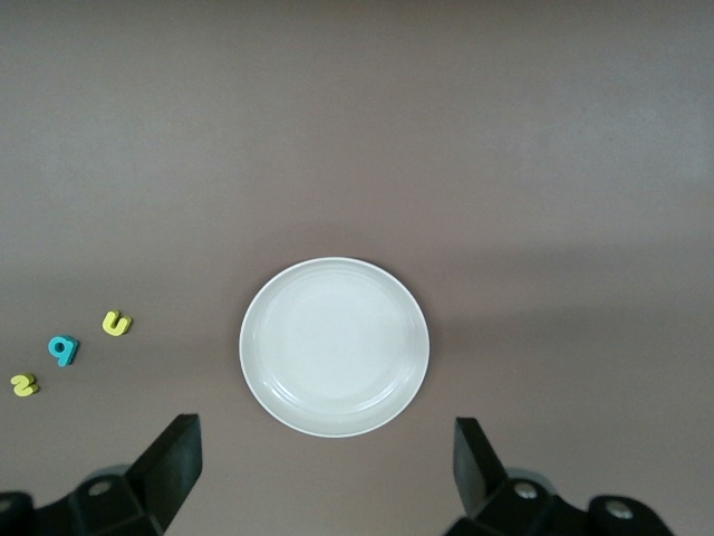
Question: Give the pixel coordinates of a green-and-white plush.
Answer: Green-and-white plush not found

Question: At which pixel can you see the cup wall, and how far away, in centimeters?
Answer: No cup wall visible

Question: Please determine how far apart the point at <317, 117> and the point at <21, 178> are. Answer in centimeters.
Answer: Roughly 30.9 cm

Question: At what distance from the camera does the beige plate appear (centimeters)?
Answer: Roughly 46.7 cm

